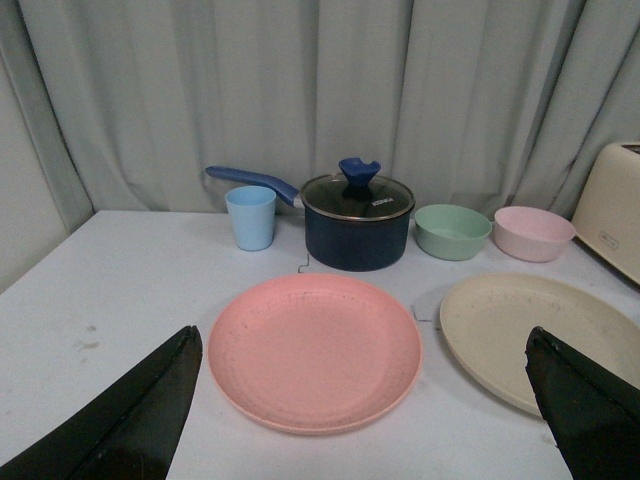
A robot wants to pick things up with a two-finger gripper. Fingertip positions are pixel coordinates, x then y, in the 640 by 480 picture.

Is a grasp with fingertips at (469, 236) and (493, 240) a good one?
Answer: Yes

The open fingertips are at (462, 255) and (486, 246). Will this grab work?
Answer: No

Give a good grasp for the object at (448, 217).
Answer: [[468, 236], [494, 239]]

